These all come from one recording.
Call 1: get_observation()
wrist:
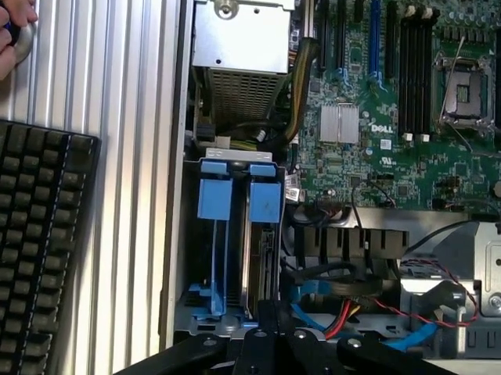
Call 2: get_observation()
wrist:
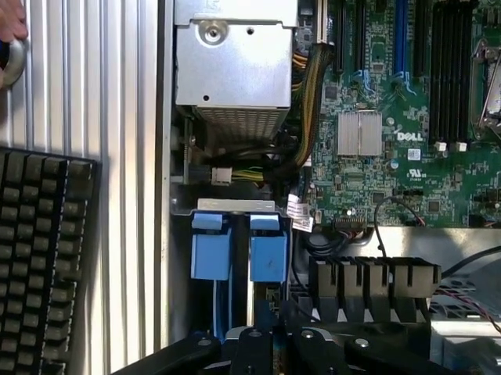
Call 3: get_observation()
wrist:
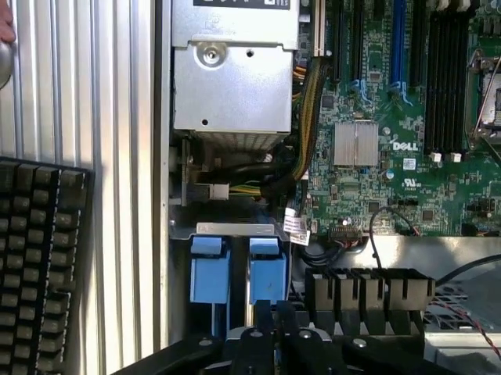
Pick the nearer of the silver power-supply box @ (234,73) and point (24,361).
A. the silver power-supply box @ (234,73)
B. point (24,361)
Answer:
A
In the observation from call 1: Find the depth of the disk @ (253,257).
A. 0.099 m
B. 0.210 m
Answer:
B
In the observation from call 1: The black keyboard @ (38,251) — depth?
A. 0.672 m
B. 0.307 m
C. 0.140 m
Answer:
B
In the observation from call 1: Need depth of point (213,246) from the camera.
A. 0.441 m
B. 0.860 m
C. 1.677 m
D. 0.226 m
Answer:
D
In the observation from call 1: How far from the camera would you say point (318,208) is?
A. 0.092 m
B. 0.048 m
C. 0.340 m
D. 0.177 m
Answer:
C
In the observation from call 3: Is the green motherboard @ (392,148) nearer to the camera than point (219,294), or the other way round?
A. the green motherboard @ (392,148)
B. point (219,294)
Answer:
B
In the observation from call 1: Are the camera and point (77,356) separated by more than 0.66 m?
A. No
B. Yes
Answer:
A
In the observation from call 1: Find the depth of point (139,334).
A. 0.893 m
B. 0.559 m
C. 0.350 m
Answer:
C
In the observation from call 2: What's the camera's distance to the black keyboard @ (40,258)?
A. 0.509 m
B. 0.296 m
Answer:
B
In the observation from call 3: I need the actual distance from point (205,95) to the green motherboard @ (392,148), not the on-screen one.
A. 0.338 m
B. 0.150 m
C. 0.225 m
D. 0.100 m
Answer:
C
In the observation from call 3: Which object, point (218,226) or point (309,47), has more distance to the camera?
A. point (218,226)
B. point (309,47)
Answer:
B
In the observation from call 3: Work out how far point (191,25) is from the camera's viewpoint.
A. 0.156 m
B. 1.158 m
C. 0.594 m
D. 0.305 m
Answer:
A
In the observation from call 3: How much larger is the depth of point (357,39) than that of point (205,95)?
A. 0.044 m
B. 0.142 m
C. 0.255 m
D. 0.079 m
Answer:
B
